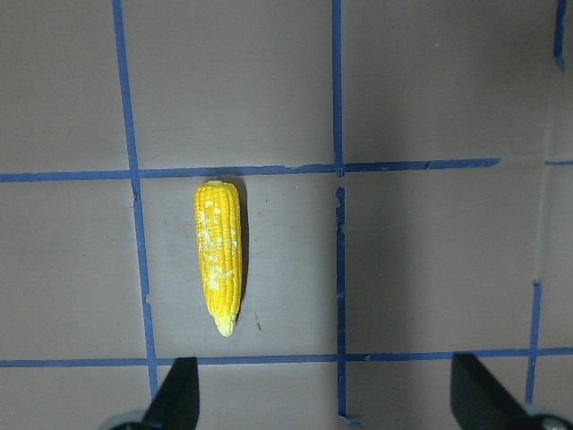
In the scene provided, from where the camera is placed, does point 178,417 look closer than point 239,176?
Yes

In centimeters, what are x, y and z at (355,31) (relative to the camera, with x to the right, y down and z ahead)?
(7.2, -20.0, 44.9)

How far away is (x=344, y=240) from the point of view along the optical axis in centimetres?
49.1

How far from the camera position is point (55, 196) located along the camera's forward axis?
0.48 m

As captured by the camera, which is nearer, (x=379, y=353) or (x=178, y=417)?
(x=178, y=417)

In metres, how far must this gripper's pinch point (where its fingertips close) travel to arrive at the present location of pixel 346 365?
0.39

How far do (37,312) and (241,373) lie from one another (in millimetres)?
262

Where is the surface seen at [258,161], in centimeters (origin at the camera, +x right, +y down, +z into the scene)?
(-3.5, -6.3, 47.5)

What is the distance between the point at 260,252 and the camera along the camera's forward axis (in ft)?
1.62

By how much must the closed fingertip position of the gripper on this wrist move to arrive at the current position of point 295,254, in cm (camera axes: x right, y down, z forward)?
(-0.4, -1.2, 33.5)

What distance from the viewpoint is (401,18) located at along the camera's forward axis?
1.464ft

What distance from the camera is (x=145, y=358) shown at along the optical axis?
0.52 m

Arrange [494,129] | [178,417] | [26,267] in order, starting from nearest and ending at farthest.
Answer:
[178,417] → [494,129] → [26,267]

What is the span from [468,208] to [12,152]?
0.53 meters

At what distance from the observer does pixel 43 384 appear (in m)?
0.53

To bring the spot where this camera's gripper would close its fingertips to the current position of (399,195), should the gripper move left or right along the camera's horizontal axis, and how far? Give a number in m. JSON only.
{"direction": "right", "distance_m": 0.116}

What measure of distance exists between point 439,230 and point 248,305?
245mm

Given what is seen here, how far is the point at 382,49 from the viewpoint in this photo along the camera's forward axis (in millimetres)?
452

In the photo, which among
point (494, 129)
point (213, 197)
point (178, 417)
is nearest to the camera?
point (178, 417)

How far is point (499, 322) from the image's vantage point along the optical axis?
0.51 meters

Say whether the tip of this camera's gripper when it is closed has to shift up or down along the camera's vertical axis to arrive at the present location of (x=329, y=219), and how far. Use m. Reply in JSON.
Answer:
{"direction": "up", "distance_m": 0.055}

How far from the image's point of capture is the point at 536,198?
1.575 ft

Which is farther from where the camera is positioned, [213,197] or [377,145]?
[377,145]

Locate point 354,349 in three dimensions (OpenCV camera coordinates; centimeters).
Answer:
(8.2, 16.5, 51.6)

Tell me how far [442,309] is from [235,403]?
0.28 metres

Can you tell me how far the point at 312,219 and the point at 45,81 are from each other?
336 millimetres

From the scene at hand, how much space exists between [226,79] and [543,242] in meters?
0.41
